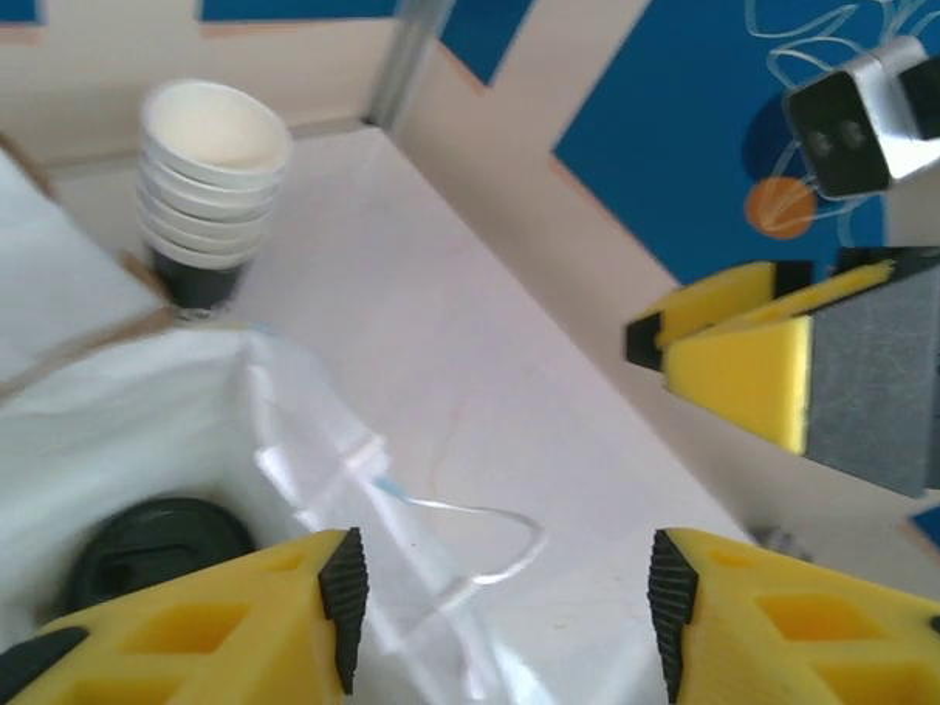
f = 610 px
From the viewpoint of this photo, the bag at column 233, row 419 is 0.286 m away.
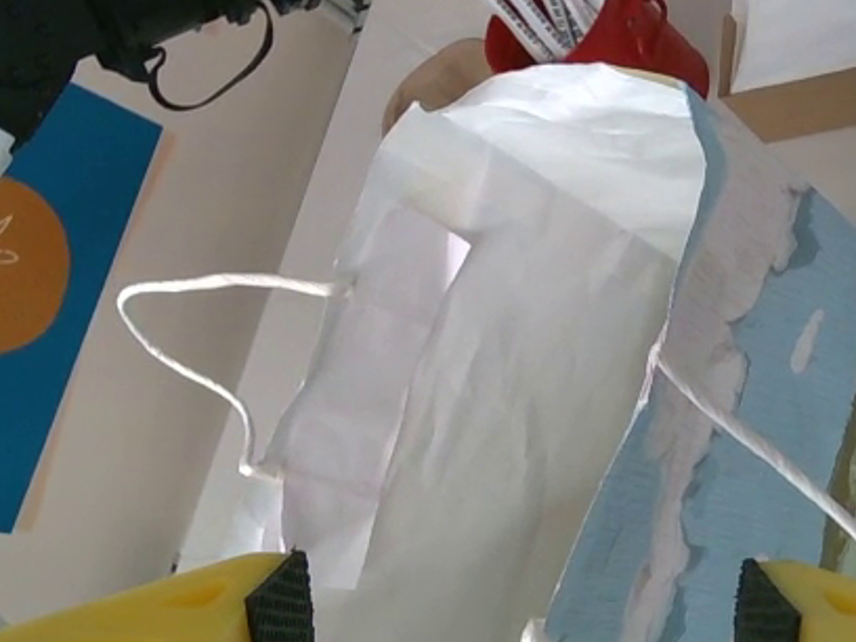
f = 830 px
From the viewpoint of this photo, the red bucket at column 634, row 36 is 0.477 m away.
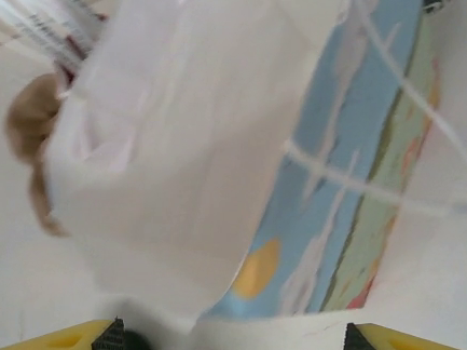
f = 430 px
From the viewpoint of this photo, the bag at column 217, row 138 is 0.321 m away.
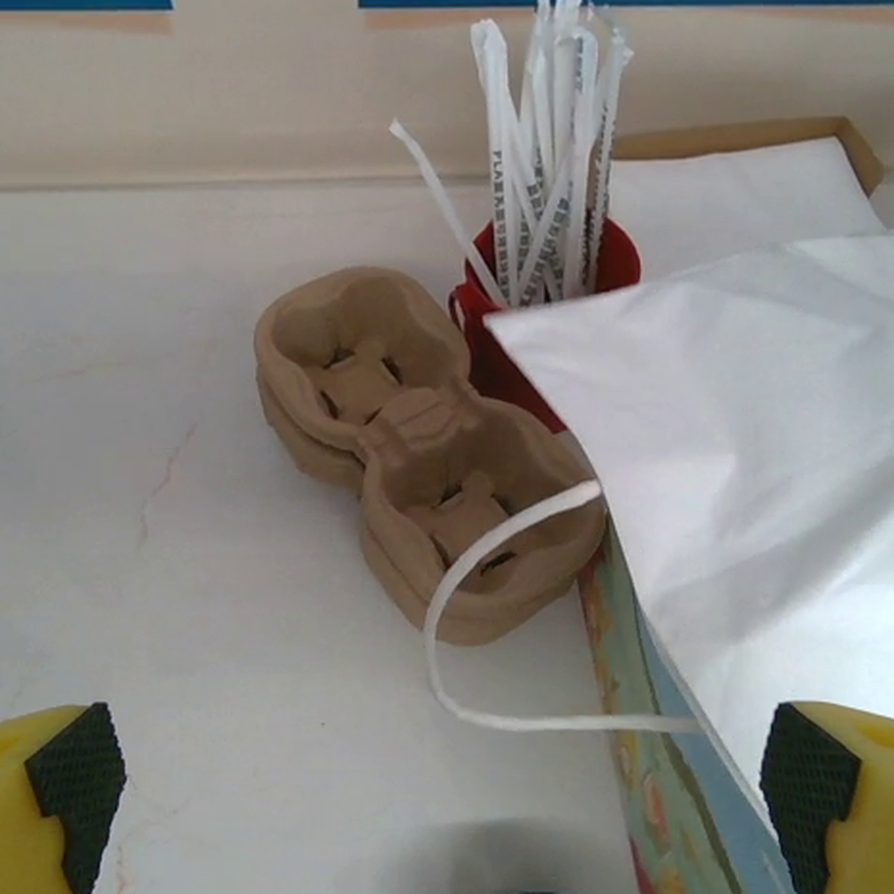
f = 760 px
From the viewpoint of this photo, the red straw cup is 0.453 m away.
